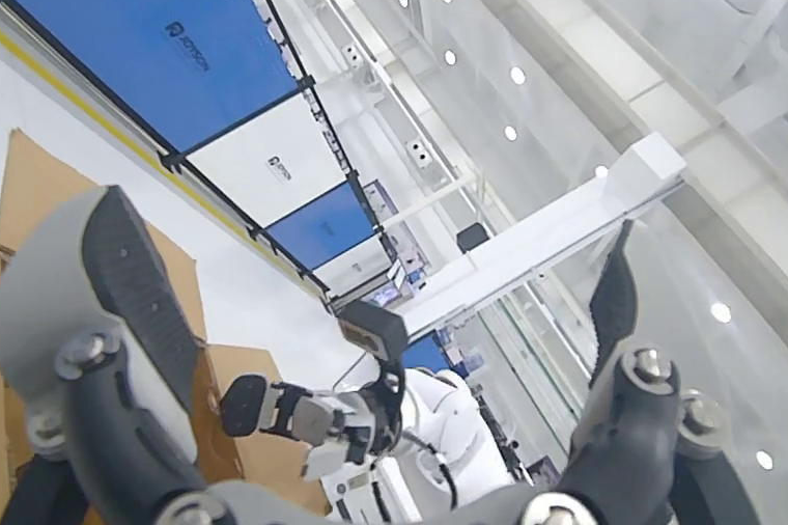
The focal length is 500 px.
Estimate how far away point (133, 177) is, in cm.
276.3
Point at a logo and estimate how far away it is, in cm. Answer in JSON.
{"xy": [179, 35], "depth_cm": 272.5}
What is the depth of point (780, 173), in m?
6.637
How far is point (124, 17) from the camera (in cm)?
249.6
